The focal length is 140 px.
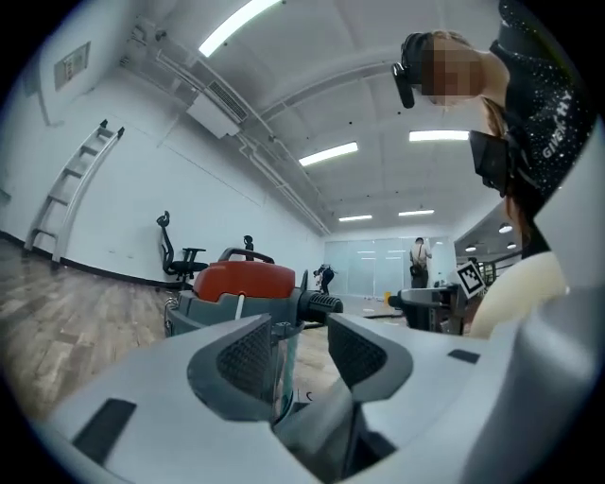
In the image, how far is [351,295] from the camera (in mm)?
5693

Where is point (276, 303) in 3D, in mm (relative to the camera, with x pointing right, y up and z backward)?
(-49, -116, -256)

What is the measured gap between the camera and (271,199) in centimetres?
421.1

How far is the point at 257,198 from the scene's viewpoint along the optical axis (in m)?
3.691

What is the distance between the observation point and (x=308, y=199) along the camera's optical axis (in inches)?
213.31

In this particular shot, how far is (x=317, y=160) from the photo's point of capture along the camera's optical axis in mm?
2865

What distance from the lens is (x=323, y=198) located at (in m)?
5.643

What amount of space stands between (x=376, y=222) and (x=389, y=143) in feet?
12.413

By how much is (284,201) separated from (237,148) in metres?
2.217

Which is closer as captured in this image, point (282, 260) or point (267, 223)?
point (267, 223)

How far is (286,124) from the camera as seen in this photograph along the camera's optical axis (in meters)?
2.824

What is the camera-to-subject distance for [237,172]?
3102 millimetres

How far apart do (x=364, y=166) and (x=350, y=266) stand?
13.348 ft

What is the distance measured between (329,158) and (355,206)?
117.26 inches

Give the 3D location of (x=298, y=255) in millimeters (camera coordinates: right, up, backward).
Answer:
(-160, -485, -5295)

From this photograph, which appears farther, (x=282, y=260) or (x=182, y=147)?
(x=282, y=260)

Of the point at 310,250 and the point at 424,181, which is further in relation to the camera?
the point at 310,250

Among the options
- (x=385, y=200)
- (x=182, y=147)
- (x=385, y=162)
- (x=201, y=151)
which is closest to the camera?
(x=182, y=147)

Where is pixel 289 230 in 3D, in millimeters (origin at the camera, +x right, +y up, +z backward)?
(-447, 441, -4949)

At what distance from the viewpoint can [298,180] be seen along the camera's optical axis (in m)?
4.703

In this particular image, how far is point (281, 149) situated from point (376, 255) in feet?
17.600

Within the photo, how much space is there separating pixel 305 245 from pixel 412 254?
393.3 centimetres

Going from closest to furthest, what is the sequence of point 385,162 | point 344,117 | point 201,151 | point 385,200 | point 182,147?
1. point 182,147
2. point 201,151
3. point 344,117
4. point 385,162
5. point 385,200
